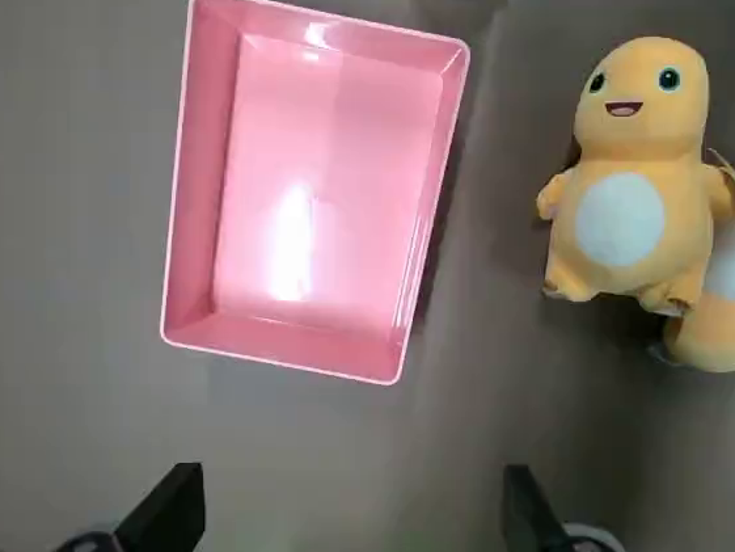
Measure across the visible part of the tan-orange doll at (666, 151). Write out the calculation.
Real span ~ 20.7 cm
Endpoints: (607, 291), (704, 65)
Span in the image = sqrt((704 - 607)**2 + (291 - 65)**2) = 246 px
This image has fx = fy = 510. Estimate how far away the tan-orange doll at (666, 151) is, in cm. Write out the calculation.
Distance = focal length * real span / span in the image = 510 * 20.7 / 246 = 42.9 cm
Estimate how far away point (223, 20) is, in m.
0.48
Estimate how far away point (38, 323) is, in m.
0.60
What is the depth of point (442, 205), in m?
0.56
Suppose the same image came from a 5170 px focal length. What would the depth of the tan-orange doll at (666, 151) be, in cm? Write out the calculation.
Distance = focal length * real span / span in the image = 5170 * 20.7 / 246 = 435.0 cm
